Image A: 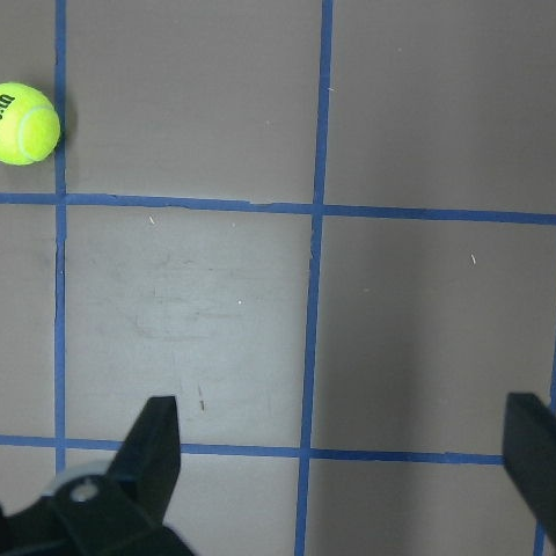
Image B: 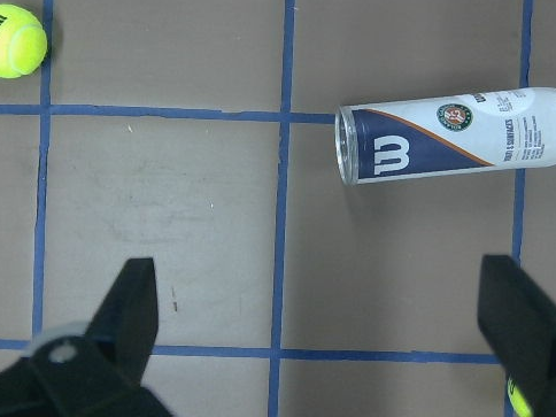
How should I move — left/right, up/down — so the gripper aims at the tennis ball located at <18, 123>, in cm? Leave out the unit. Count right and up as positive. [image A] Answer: [-24.9, 10.2]
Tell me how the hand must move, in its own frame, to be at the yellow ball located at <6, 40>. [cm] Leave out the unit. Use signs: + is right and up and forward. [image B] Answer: [-26.0, 5.9, 33.0]
